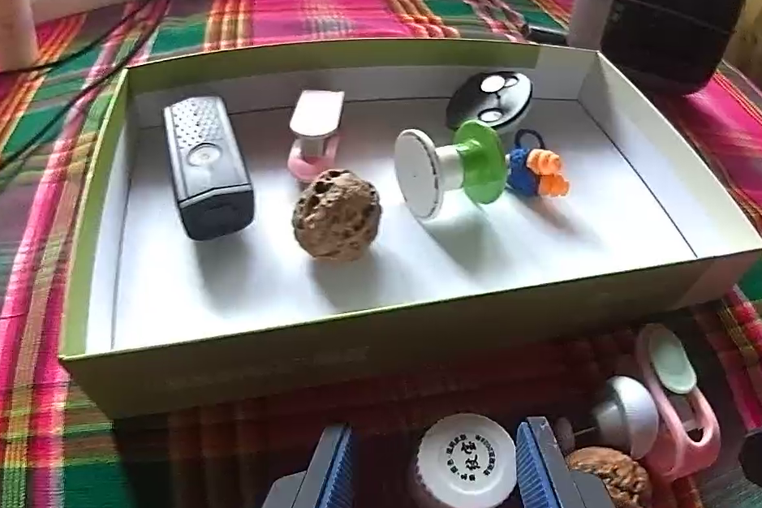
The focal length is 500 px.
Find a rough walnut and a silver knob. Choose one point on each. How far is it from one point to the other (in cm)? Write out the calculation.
Rough walnut: at (337, 213), depth ≈ 14.9 cm
Silver knob: at (631, 415), depth ≈ 13.1 cm
Gap in the image plane ≈ 10.4 cm
Depth gap = 14.9 - 13.1 = 1.8 cm
Distance = sqrt(gap in the image plane^2 + depth gap^2) = sqrt(10.4^2 + 1.8^2) = 10.6 cm
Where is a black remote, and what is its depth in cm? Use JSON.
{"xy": [207, 165], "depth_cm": 15.5}
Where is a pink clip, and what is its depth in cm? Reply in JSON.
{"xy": [676, 411], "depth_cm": 13.9}
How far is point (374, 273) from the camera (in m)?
0.169
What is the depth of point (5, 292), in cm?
13.7
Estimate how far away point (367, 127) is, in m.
0.216
